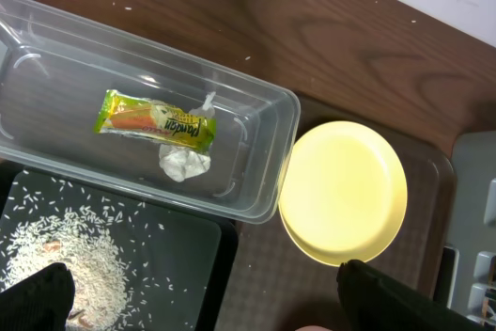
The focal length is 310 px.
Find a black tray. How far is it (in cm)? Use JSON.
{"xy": [192, 262], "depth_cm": 37.5}
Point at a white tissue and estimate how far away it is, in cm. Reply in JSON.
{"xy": [183, 164], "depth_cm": 34.3}
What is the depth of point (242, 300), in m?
0.38
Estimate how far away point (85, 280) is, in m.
0.35
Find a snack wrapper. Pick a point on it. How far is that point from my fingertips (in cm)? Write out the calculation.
Where the fingertips would meet: pixel (200, 278), depth ≈ 9.5 cm
Snack wrapper: pixel (132, 117), depth ≈ 34.0 cm
Forward = object depth - fingertip depth = 34.0 - 9.5 = 24.5 cm
Right of the fingertips ≈ -7.7 cm
Down from the fingertips ≈ -9.3 cm
Straight-line distance = √(forward² + right² + down²) = √(24.5² + (-7.7)² + (-9.3)²) = 27.3 cm
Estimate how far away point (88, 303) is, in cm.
34.9
